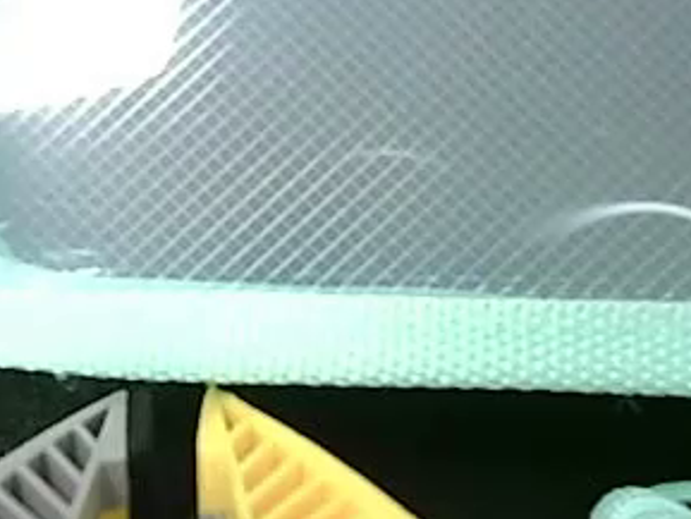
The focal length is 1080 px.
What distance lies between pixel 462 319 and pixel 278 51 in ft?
0.15

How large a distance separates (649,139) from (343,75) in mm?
42

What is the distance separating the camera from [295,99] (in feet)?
0.49

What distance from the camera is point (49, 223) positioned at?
0.14 meters

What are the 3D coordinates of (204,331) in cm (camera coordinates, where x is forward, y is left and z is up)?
(13.2, 1.7, -0.9)

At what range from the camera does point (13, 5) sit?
146 millimetres

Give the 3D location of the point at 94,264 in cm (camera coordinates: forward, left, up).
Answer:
(14.4, 3.4, -0.1)

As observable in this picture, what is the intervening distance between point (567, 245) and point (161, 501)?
68 mm

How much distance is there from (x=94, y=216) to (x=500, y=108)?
5.8 cm

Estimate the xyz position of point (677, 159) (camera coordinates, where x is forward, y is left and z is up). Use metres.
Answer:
(0.156, -0.045, 0.014)

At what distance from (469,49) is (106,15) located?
0.05 m

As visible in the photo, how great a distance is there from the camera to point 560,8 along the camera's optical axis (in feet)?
0.51

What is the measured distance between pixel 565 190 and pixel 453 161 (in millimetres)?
16

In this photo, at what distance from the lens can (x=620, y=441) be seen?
0.16 meters

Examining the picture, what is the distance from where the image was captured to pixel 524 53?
15.5 cm

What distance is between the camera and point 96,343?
0.430 ft

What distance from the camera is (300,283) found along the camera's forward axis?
0.15 m

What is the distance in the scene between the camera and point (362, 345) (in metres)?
0.13
